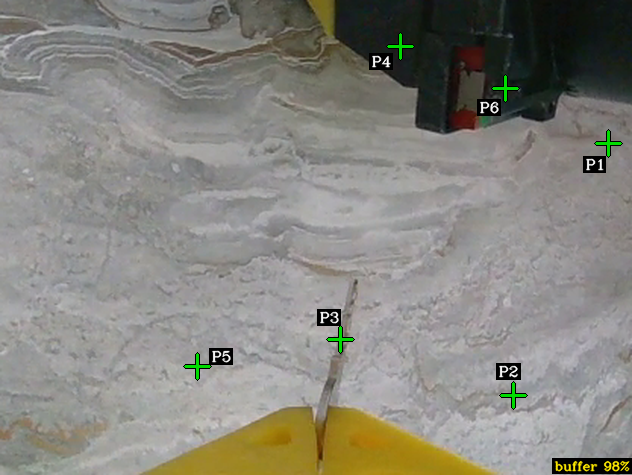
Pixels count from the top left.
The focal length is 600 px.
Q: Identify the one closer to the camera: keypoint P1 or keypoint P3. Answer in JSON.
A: {"estimate": "keypoint P3"}
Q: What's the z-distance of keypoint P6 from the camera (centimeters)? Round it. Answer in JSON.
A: {"estimate_cm": 13}
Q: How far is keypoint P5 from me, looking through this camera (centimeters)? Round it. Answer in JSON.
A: {"estimate_cm": 17}
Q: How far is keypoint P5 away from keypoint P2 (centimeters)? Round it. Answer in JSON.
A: {"estimate_cm": 14}
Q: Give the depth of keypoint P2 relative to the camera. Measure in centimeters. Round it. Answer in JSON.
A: {"estimate_cm": 24}
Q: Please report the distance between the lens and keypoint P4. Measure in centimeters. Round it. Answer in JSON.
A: {"estimate_cm": 17}
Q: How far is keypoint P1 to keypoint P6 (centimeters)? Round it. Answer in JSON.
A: {"estimate_cm": 23}
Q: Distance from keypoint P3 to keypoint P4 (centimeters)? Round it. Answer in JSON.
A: {"estimate_cm": 9}
